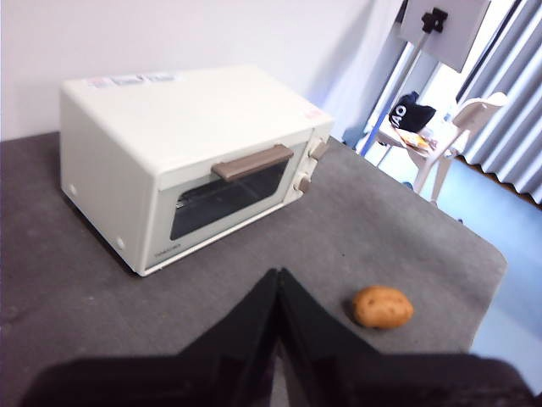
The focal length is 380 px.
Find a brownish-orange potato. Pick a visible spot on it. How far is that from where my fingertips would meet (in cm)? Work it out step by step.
Where the fingertips would meet: at (280, 296), depth ≈ 12.3 cm
Brownish-orange potato: at (381, 305), depth ≈ 56.7 cm
Ahead = object depth − fingertip depth = 56.7 − 12.3 = 44.4 cm
Right of the fingertips ≈ 15.2 cm
Down from the fingertips ≈ 12.0 cm
Total distance = √(ahead² + right² + down²) = √(44.4² + 15.2² + 12.0²) = 48.4 cm
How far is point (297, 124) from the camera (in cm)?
58.9
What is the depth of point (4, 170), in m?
0.617
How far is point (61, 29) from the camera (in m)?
0.612
